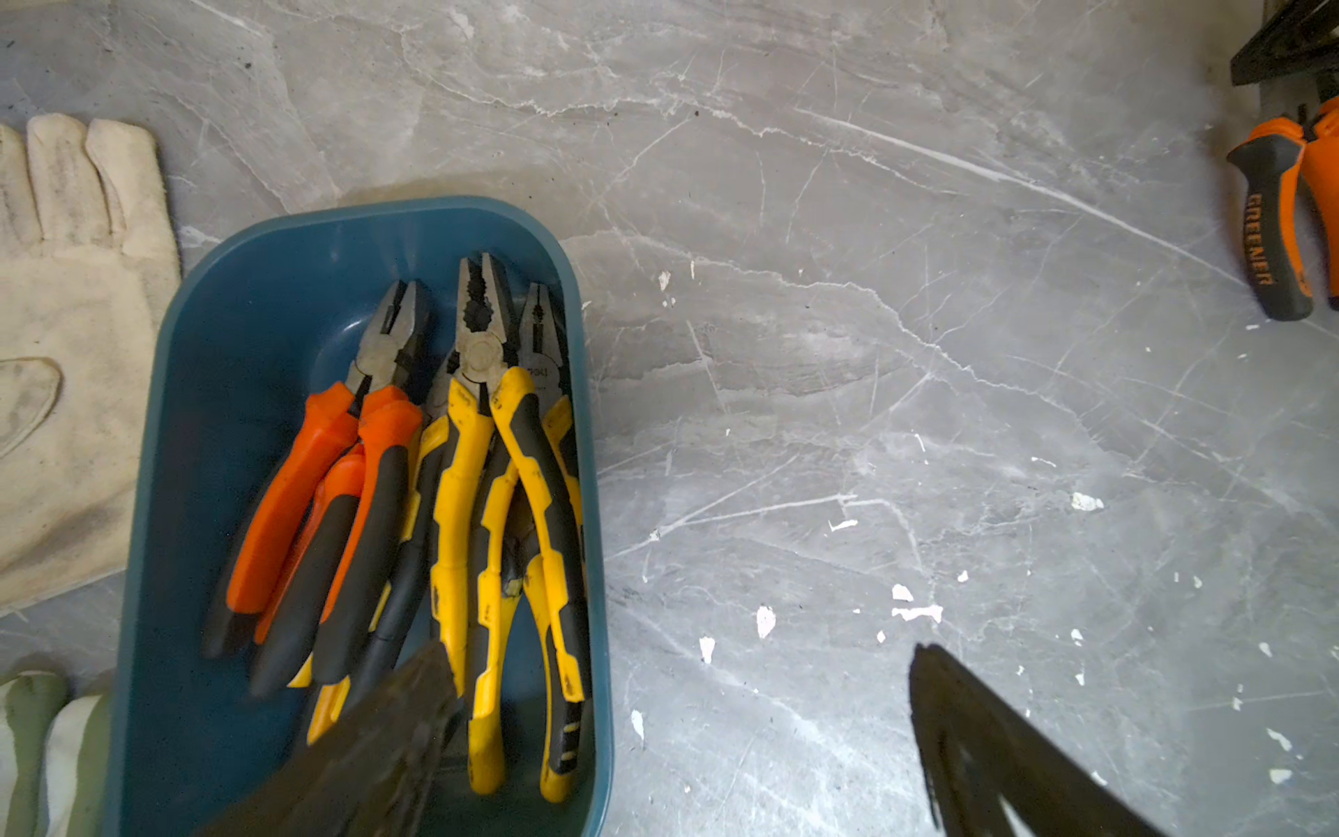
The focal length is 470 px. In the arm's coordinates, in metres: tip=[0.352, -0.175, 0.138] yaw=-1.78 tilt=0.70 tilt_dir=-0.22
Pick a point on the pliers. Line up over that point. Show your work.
Pliers: pixel (332, 577)
Going straight down, the gripper lands at: (673, 585)
Gap right in the picture ≈ -0.132 m
Gap up in the picture ≈ 0.009 m
Picture right, in the arm's axes = (cos(yaw), sin(yaw)) = (cos(-1.78), sin(-1.78)) = (-0.208, -0.978)
Picture up, in the arm's axes = (-sin(yaw), cos(yaw)) = (0.978, -0.208)
Move = gap right · picture right + gap up · picture up = -0.132 · (-0.208, -0.978) + 0.009 · (0.978, -0.208) = (0.036, 0.127) m
New position = tip + move = (0.352, -0.175) + (0.036, 0.127) = (0.388, -0.048) m
Length of the move = √(0.036² + 0.127²) = 0.132 m
Lined up before the move (within 0.02 m)? 0.132 ≥ 0.02, so no
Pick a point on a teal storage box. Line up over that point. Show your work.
Teal storage box: pixel (272, 309)
Going straight down, the gripper lands at: (673, 585)
Gap right in the picture ≈ -0.181 m
Gap up in the picture ≈ 0.117 m
Picture right, in the arm's axes = (cos(yaw), sin(yaw)) = (cos(-1.78), sin(-1.78)) = (-0.208, -0.978)
Picture up, in the arm's axes = (-sin(yaw), cos(yaw)) = (0.978, -0.208)
Move = gap right · picture right + gap up · picture up = -0.181 · (-0.208, -0.978) + 0.117 · (0.978, -0.208) = (0.152, 0.153) m
New position = tip + move = (0.352, -0.175) + (0.152, 0.153) = (0.504, -0.022) m
Length of the move = √(0.152² + 0.153²) = 0.216 m
Lined up before the move (within 0.02 m)? 0.216 ≥ 0.02, so no
